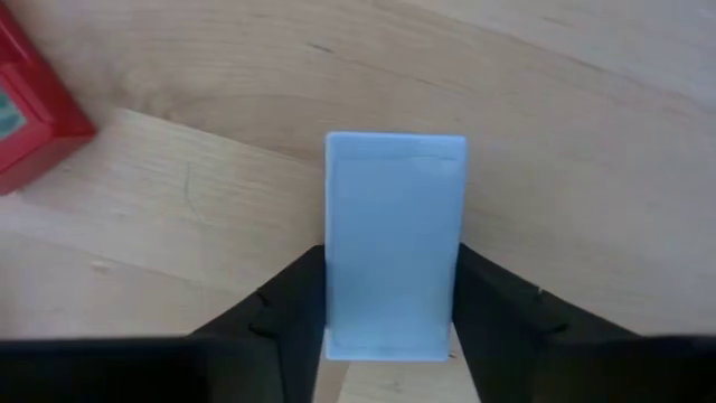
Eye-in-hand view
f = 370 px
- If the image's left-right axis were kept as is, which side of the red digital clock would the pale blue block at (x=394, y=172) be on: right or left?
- right
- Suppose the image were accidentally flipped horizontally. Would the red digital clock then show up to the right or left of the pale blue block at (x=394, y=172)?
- right
